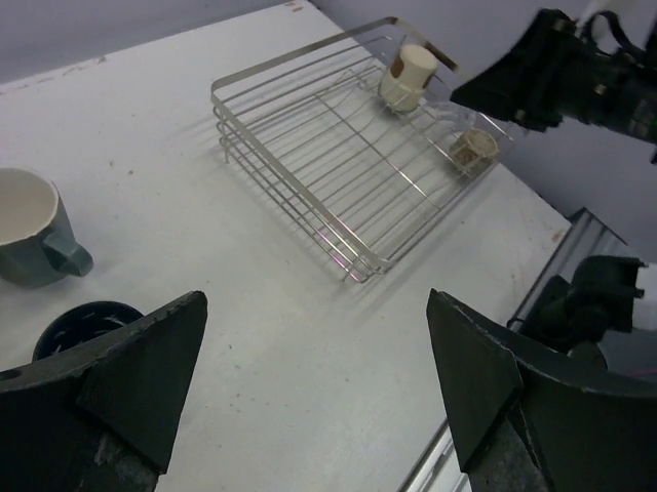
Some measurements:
is point column 530, row 293 more distant from the lens than point column 58, row 460 yes
what is distance of point column 137, row 193 to the camera
(Unit: millimeters) roughly 499 mm
What's the z-distance of point column 245, row 345 from the camera? (Unit: millimeters) roughly 447 mm
Depth check: which is nearer the camera, point column 108, row 404 or point column 76, row 181? point column 108, row 404
I'd like the distance from the camera to point column 16, row 312. (Unit: millimeters) roughly 397 mm
What's the length of the vector from point column 137, row 193 to point column 76, row 181? (Unit: millimeters) roughly 70 mm
